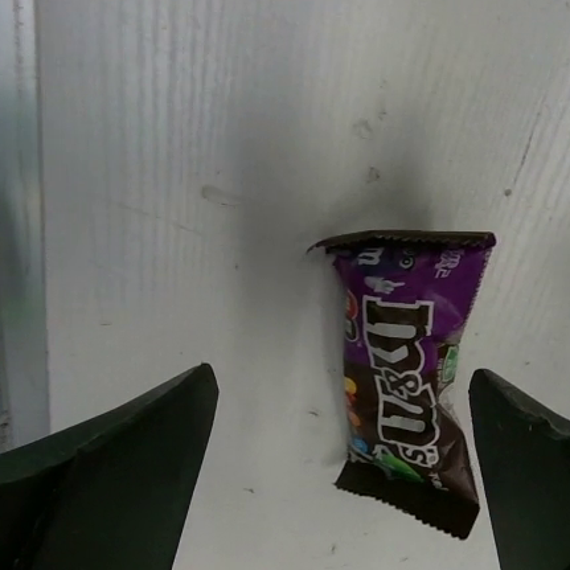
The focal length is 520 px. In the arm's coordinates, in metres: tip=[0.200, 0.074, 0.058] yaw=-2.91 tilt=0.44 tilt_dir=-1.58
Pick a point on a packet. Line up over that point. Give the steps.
Packet: at (410, 282)
Where the gripper would land: (332, 304)
Gap right in the image ≈ 0.022 m
Gap up in the image ≈ 0.022 m
Image right, in the arm's axes = (cos(yaw), sin(yaw)) = (cos(-2.91), sin(-2.91)) = (-0.973, -0.230)
Image up, in the arm's axes = (-sin(yaw), cos(yaw)) = (0.230, -0.973)
Move = gap right * image right + gap up * image up = 0.022 * (-0.973, -0.230) + 0.022 * (0.230, -0.973) = (-0.016, -0.026) m
New position = tip + move = (0.200, 0.074) + (-0.016, -0.026) = (0.184, 0.048) m
Length of the move = sqrt((-0.016)^2 + (-0.026)^2) = 0.031 m
Lined up already (within 0.02 m)? 0.031 >= 0.02, so no
